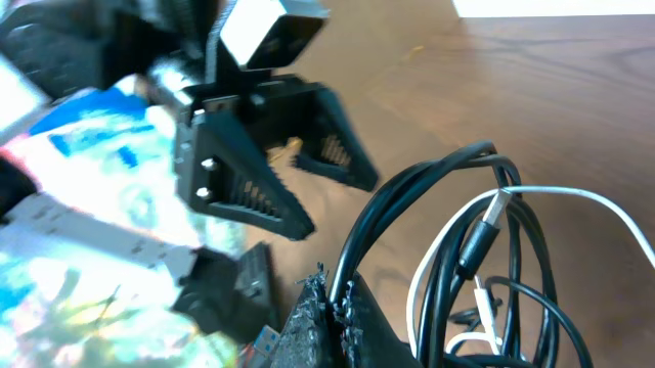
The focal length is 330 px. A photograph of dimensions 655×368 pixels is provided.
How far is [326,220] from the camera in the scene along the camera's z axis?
0.62 metres

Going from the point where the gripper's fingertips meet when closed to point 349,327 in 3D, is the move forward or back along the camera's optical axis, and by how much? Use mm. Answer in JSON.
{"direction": "back", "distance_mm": 27}

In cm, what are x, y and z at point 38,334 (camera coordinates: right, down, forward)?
(-93.2, 49.8, 107.3)

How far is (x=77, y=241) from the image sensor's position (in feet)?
1.20

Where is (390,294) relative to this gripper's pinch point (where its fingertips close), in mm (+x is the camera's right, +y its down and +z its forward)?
(85, 110, 331)

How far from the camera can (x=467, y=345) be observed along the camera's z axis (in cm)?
33.3

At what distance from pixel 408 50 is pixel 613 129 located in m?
0.62

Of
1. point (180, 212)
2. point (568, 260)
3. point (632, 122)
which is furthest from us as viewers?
point (180, 212)

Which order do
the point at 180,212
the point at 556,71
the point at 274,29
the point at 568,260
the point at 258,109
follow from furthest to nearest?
the point at 180,212, the point at 556,71, the point at 568,260, the point at 258,109, the point at 274,29

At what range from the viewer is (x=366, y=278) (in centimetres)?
46.8

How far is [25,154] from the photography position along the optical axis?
2.740 ft

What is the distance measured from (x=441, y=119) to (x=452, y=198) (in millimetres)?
216

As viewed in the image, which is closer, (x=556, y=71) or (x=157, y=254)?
(x=157, y=254)

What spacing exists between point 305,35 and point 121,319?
1.28 metres

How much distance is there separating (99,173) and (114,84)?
0.81 metres

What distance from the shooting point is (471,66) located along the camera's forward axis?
0.70 meters

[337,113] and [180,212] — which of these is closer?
[337,113]

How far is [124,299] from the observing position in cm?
109.2

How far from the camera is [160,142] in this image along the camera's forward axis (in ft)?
2.97

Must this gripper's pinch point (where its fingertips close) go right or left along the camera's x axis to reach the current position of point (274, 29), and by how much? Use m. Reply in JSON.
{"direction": "left", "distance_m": 0.025}

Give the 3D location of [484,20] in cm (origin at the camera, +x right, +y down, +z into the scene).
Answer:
(39.8, -40.2, 81.8)

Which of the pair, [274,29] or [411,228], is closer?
[274,29]

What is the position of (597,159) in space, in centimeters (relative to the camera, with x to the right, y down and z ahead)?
(31.9, -2.6, 38.4)

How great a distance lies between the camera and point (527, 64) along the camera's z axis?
0.59m

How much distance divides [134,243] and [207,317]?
0.13 meters

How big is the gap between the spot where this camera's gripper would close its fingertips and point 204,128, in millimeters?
112

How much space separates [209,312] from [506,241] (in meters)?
0.37
